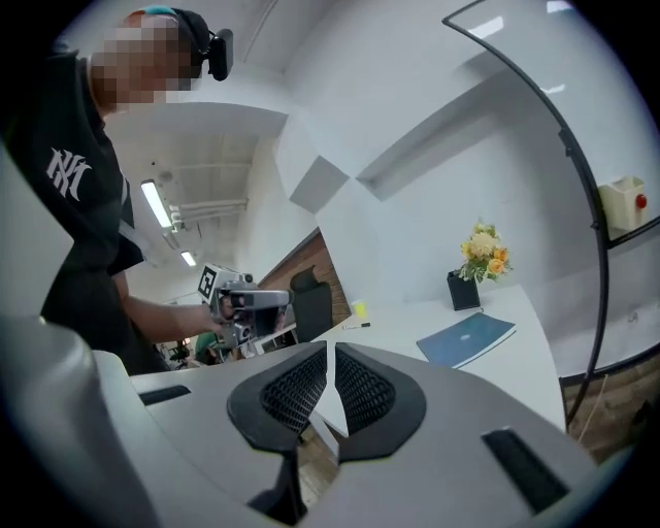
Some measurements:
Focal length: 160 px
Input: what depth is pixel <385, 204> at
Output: Depth: 0.849 m.
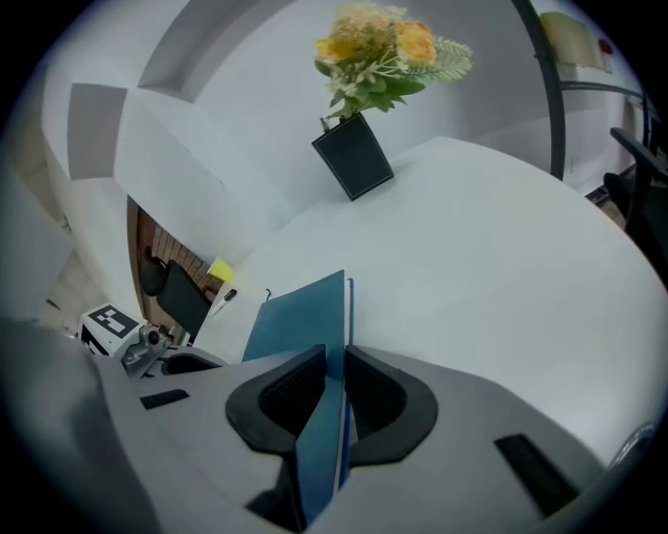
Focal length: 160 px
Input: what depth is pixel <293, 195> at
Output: Depth: 0.470 m.
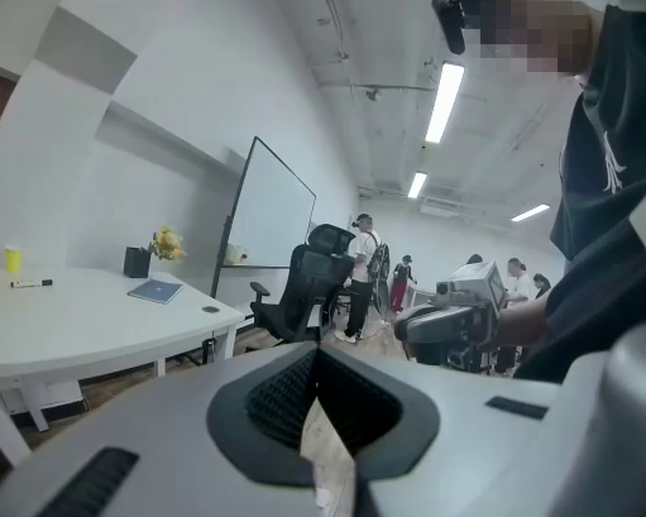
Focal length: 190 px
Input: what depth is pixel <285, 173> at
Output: Depth: 1.544 m.
